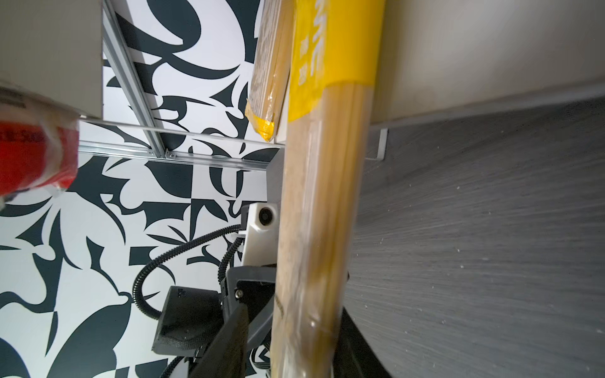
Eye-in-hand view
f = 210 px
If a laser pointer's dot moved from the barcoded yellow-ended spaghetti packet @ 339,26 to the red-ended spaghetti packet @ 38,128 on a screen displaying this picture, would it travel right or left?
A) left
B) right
A)
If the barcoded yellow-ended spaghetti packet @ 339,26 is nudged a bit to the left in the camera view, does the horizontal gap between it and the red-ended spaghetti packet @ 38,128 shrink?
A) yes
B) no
A)
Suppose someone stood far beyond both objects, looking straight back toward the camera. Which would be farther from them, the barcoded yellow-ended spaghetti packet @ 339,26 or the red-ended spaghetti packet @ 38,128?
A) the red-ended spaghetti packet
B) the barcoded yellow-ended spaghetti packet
B)
